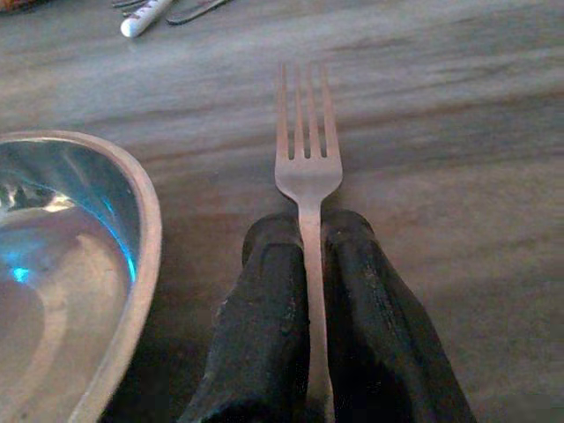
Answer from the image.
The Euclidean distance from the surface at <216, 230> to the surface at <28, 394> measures 2.6 inches.
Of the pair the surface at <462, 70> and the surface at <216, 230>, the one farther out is the surface at <462, 70>.
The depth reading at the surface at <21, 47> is 10.9 inches.
